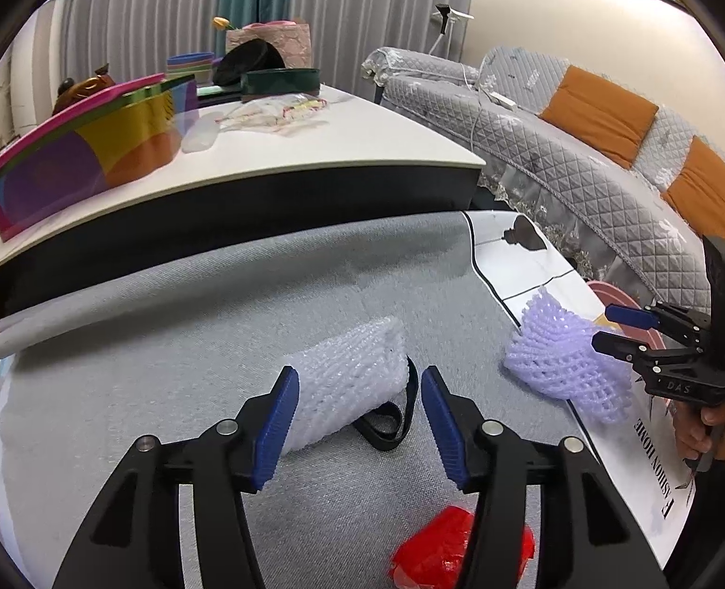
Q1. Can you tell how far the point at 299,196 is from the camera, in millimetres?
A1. 207 millimetres.

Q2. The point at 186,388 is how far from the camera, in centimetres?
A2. 16.5 centimetres.

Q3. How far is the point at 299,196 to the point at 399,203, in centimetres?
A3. 8.8 centimetres.

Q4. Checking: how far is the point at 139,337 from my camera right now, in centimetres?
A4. 18.2 centimetres.

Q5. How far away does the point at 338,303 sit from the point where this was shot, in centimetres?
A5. 23.0 centimetres.

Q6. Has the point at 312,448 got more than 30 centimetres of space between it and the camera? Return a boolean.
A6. False

